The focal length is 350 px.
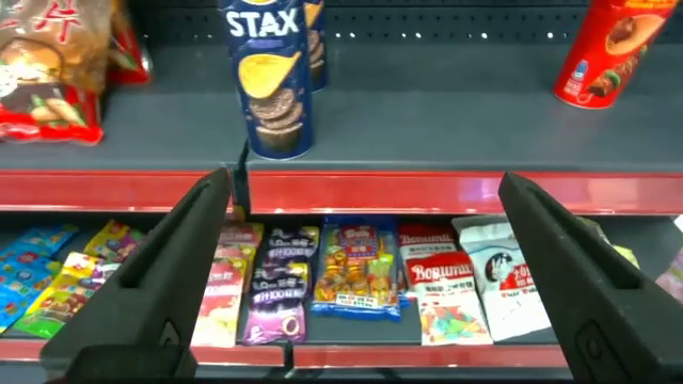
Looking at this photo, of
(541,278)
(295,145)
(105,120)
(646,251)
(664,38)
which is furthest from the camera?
(646,251)

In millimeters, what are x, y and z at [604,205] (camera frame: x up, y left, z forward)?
(-7, -247, 322)

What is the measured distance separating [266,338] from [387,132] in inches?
17.49

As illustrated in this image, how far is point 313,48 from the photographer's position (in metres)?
0.380

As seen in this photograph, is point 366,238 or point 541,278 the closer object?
point 541,278

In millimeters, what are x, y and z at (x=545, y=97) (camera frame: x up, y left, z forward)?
(118, -244, 408)

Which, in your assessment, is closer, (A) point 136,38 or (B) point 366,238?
(A) point 136,38

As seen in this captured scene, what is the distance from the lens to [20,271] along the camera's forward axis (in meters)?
0.718

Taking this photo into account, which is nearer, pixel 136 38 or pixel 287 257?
pixel 136 38

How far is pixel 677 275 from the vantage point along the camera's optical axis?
2.049 feet

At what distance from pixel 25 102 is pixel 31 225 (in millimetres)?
597

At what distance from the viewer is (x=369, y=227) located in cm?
73.5

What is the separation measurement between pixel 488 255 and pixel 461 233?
0.212 ft

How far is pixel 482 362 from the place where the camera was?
0.630 m

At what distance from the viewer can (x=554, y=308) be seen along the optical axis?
0.311ft

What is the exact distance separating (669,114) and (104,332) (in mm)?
523

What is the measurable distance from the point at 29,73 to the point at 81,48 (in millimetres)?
55

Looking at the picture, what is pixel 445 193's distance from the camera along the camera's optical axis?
31.9cm

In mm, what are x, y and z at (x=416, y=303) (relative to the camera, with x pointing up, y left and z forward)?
(-196, -146, 650)

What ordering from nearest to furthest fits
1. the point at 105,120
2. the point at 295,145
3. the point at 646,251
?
1. the point at 295,145
2. the point at 105,120
3. the point at 646,251

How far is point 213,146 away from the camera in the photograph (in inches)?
13.70

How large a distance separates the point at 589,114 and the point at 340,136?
0.906 feet

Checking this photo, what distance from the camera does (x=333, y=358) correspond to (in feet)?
2.056
